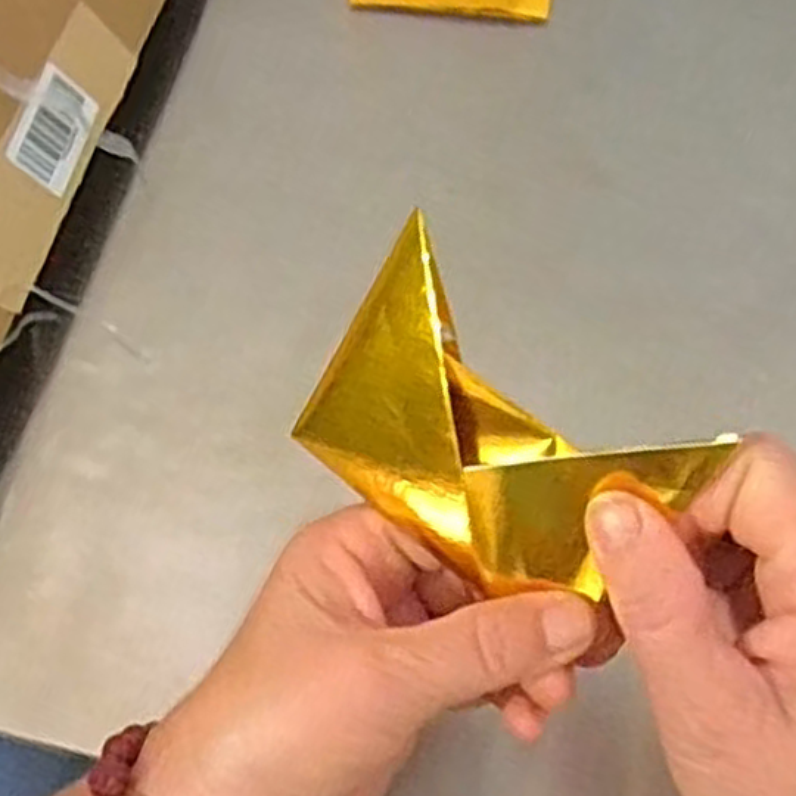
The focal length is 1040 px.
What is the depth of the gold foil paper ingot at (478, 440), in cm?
28.5
